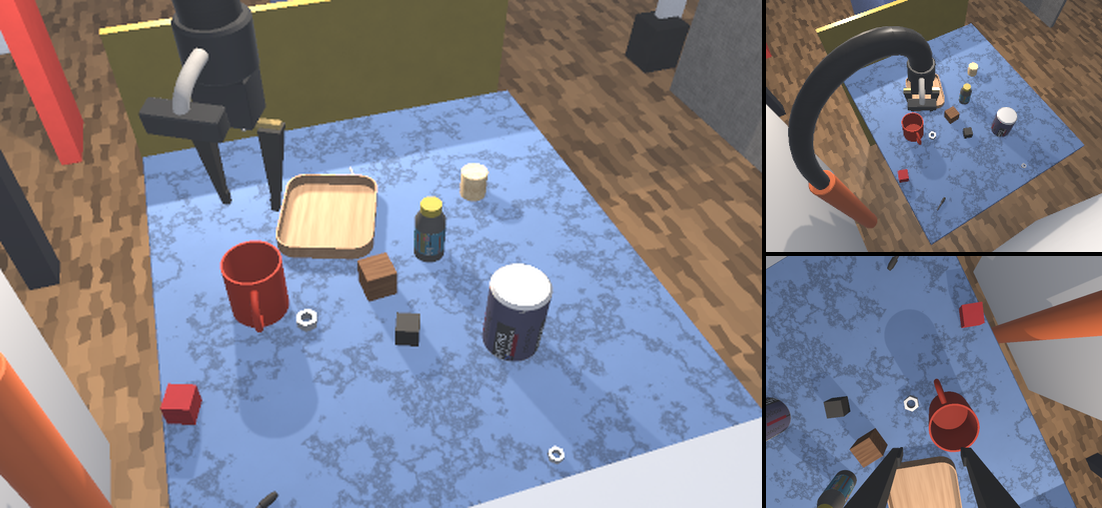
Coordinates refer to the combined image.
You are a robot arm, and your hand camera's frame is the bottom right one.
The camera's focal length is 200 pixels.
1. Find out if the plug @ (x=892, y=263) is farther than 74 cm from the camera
No
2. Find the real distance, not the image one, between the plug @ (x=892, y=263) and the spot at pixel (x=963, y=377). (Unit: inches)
Just about 9.2 in.
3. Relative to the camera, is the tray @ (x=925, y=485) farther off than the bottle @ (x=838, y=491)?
Yes
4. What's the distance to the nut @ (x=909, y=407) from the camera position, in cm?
The depth is 38.0 cm.
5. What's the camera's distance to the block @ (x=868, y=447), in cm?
Looks like 35.7 cm.
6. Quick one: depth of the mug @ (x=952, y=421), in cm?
39.3 cm, roughly.
